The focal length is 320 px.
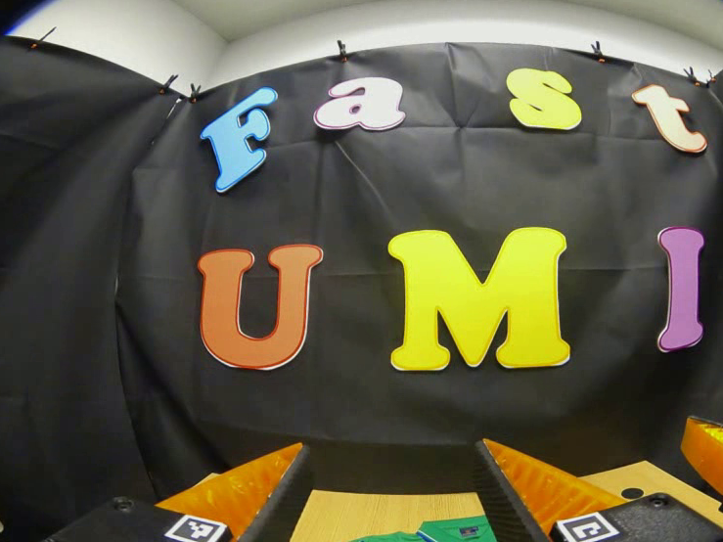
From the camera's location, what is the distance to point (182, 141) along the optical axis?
30.17 inches

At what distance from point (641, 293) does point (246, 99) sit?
1.159 metres

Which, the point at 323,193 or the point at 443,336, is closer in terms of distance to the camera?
the point at 443,336

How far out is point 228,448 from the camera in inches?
21.68

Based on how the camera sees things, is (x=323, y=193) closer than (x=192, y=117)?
Yes

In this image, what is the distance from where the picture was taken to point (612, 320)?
0.459 meters

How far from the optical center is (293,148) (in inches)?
27.98

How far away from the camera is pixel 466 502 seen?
42.5 centimetres

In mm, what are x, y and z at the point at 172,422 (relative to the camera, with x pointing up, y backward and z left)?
(-387, -574, 477)

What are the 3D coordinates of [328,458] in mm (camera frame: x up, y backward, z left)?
(-415, -515, 80)

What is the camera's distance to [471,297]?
1.753 feet

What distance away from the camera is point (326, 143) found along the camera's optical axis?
69.6 cm

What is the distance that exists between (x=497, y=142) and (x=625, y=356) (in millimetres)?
583

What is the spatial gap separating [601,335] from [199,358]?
842mm

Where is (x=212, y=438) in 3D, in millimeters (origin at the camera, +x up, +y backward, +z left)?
(-412, -559, 357)

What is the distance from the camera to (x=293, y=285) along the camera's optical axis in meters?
0.609

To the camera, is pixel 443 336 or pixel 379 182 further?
pixel 379 182

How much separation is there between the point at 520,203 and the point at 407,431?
55.2 cm

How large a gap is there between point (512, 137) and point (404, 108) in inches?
10.57

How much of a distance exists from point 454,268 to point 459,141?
336 mm

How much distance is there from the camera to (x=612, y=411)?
0.413 metres
